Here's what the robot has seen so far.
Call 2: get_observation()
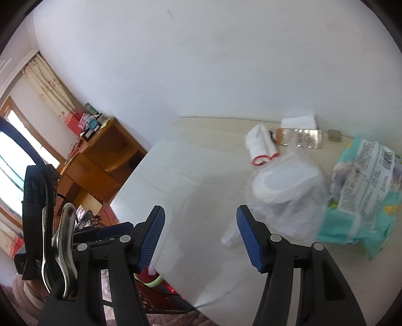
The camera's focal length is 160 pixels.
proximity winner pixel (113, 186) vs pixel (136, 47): pixel (136, 47)
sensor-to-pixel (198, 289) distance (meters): 0.183
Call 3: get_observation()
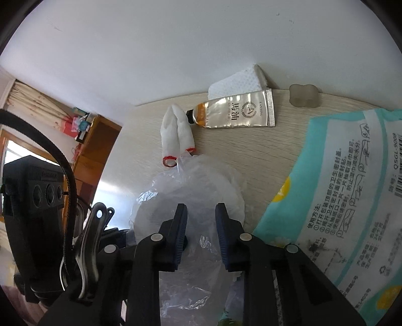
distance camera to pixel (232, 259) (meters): 0.066
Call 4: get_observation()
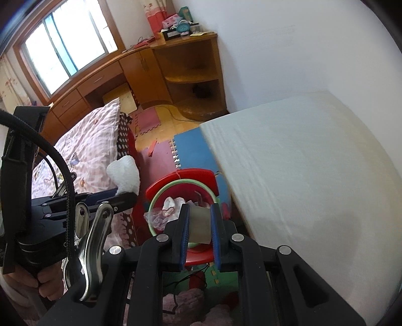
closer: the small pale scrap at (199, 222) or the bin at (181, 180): small pale scrap
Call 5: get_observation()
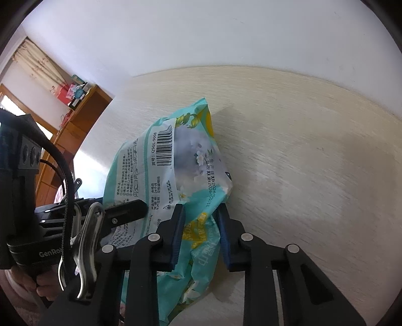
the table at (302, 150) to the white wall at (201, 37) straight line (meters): 0.206
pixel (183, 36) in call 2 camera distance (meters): 0.242
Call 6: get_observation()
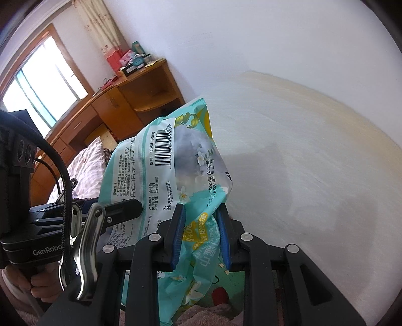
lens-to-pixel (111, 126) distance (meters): 1.788
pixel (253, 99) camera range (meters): 0.303
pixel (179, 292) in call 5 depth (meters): 0.102
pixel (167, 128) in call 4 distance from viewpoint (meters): 1.529
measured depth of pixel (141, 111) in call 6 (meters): 1.412
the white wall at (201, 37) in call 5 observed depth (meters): 0.167
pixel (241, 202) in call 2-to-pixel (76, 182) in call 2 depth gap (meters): 1.227
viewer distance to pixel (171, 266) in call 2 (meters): 0.227
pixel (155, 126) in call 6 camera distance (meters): 0.155
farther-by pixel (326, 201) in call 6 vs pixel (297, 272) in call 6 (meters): 0.087
